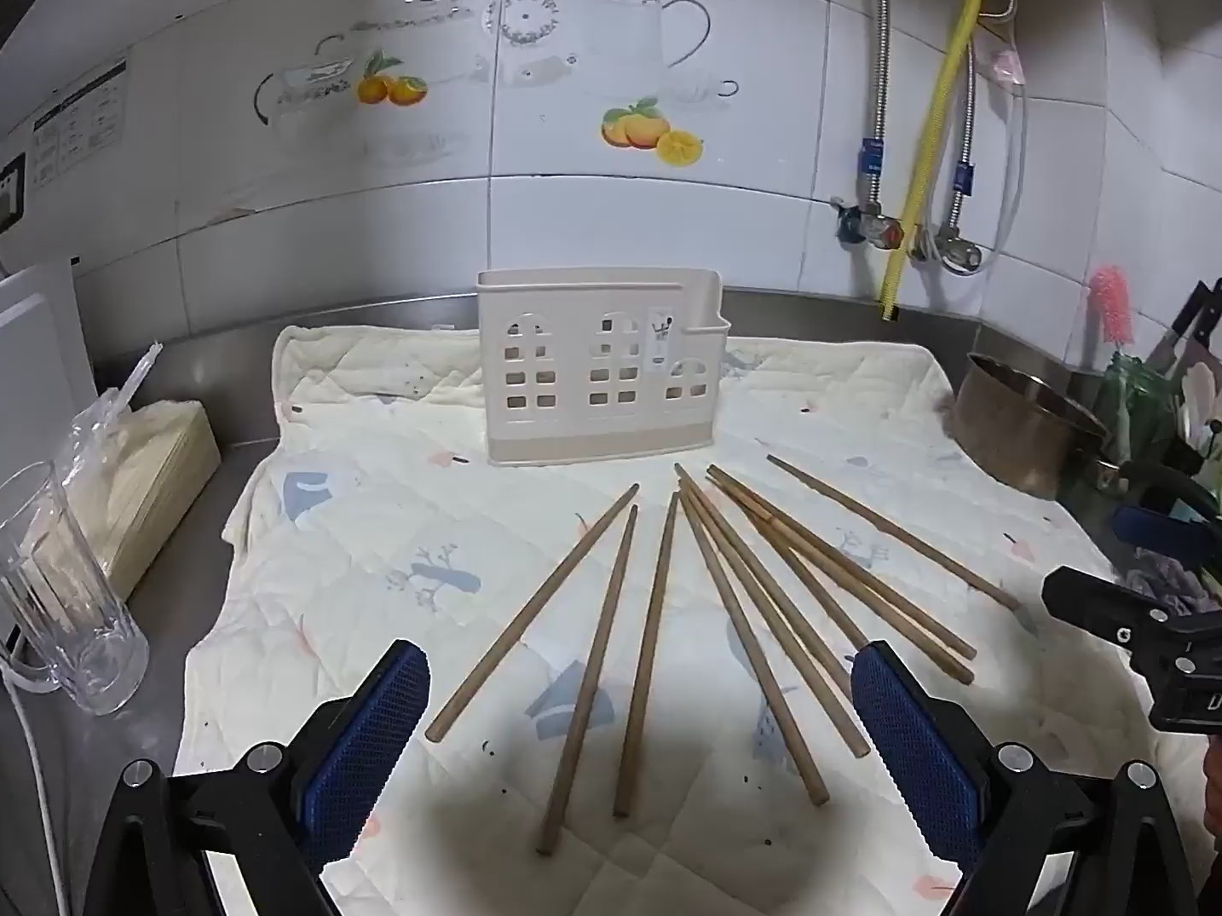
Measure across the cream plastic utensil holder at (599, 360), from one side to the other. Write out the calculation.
Physical size ≈ 15.4 cm
Edge pixels: (602, 268), (608, 457)
Size in the image = sqrt((608 - 602)^2 + (457 - 268)^2) = 189 px
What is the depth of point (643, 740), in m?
0.220
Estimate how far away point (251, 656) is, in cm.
21.6
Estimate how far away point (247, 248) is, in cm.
35.2
